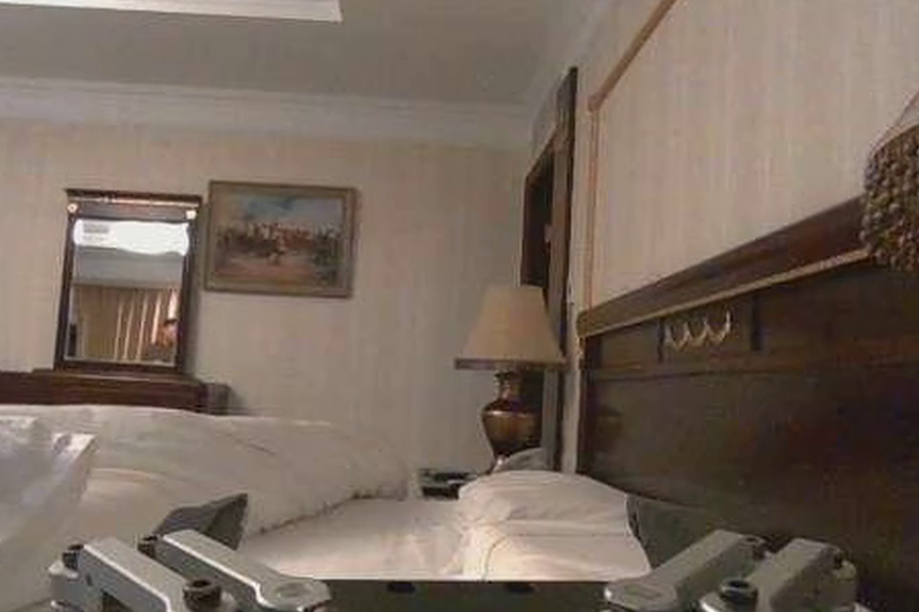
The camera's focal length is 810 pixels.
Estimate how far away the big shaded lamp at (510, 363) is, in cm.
288.5
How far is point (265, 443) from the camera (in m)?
1.694
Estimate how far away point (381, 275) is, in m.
4.119
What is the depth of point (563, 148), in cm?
311.2
